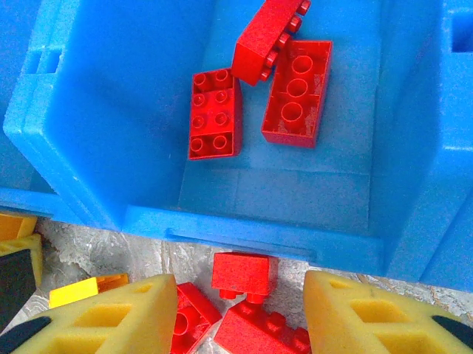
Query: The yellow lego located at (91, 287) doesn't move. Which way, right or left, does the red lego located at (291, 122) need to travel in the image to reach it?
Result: left
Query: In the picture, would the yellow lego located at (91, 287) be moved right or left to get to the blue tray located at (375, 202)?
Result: right
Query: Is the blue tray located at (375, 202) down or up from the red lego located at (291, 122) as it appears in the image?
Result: down
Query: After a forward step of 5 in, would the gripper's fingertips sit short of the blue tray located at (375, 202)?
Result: no
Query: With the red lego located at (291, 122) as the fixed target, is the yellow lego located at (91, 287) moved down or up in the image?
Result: up
